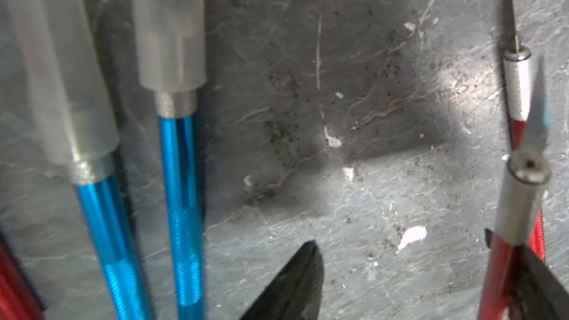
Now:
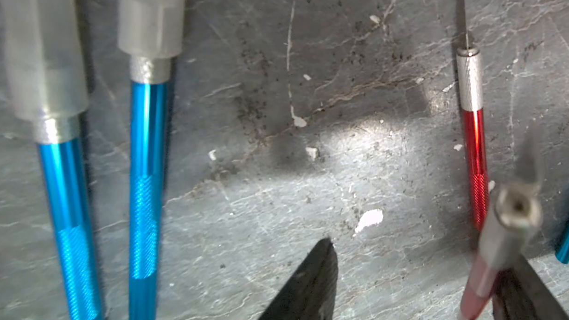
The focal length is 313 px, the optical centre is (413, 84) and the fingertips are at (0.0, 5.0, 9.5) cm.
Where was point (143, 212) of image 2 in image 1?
[183, 244]
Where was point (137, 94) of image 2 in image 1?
[164, 129]
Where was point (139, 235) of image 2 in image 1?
[182, 266]
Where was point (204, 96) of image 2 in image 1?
[234, 123]
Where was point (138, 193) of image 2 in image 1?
[177, 226]
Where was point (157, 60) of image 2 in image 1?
[180, 93]
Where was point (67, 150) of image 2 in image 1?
[103, 189]
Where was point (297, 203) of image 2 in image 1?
[337, 224]
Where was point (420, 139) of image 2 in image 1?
[464, 152]
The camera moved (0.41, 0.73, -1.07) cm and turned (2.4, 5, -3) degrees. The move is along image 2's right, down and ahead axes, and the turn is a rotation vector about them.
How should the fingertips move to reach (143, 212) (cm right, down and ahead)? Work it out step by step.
In image 1: (183, 244)
Lens distortion: small
With the camera's turn undone = (183, 244) rotated by (-2.4, -5, 3) degrees = (122, 259)
Shift in y = 259 - 212 = 47 px
Pixels from centre = 259 - 84 = 175 px
Depth = (focal length * move down - pixels from centre * move ahead) / shift = (313 * 0.73 - 175 * (-1.07)) / 47 = (228.49 - (-187.25)) / 47 = 415.74 / 47 = 8.8 cm
Right of the camera ~ -7.6 cm
Down from the camera ~ 3.4 cm
Offset = (right, down, depth) - fingertips = (-7.6, 3.4, 8.8) - (0.0, 5.0, 9.5) = (-7.6, -1.6, -0.7) cm
If I closed now, would that point be between the fingertips? no
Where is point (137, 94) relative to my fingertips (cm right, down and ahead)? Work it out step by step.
In image 1: (164, 129)
Lens distortion: small
With the camera's turn undone = (164, 129) rotated by (-2.4, -5, 3) degrees = (111, 132)
Shift in y = 132 - 94 = 38 px
Pixels from centre = 132 - 84 = 48 px
Depth = (focal length * move down - pixels from centre * move ahead) / shift = (313 * 0.73 - 48 * (-1.07)) / 38 = (228.49 - (-51.36)) / 38 = 279.85 / 38 = 7.4 cm
Right of the camera = (x - centre x) * depth / focal length = (137 - 413) * 7.4 / 313 = -6.5 cm
Down from the camera = (y - centre y) * depth / focal length = (94 - 84) * 7.4 / 313 = 0.2 cm
Offset = (right, down, depth) - fingertips = (-6.5, 0.2, 7.4) - (0.0, 5.0, 9.5) = (-6.5, -4.8, -2.1) cm
If I closed now, would that point be between the fingertips? no
